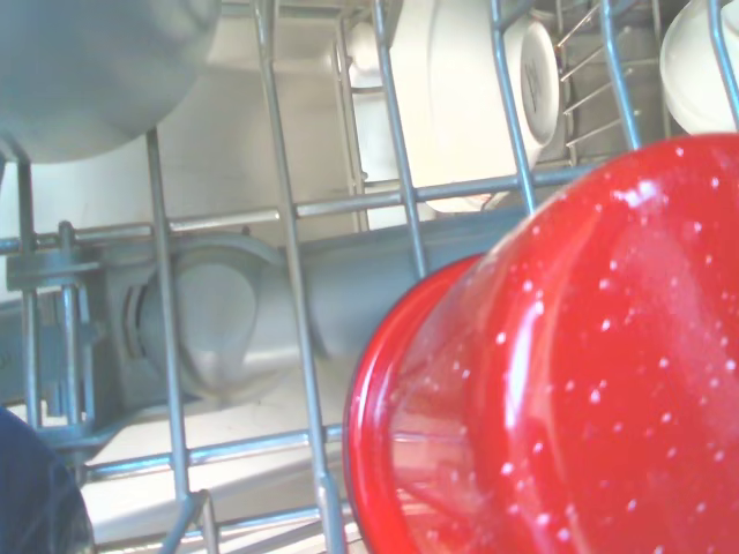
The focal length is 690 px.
From where this photo was taken, how far away is the spot at pixel column 16, row 513?
0.126 m
the spot at pixel column 581, row 255 or the spot at pixel column 577, row 80 nearer to camera
The spot at pixel column 581, row 255
Which of these is closer to the viewer: the spot at pixel column 520, row 342 or the spot at pixel column 467, row 58?
The spot at pixel column 520, row 342
